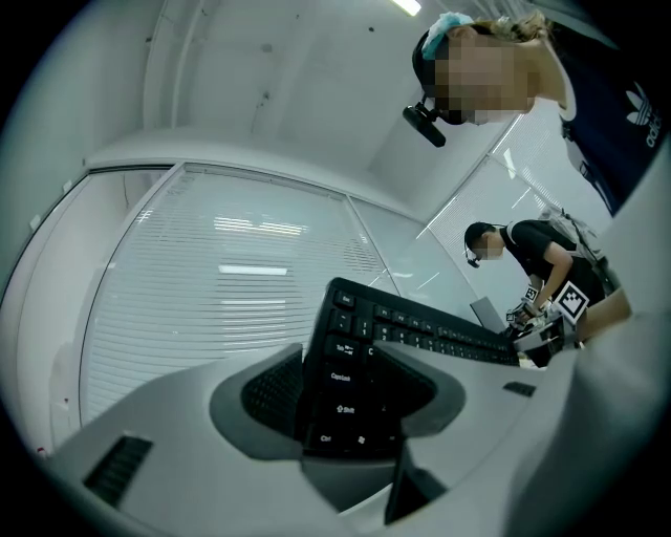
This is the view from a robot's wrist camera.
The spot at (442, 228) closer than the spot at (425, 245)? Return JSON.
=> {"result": false}
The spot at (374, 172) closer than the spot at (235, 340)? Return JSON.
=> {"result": false}
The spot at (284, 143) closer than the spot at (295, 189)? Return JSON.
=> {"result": false}
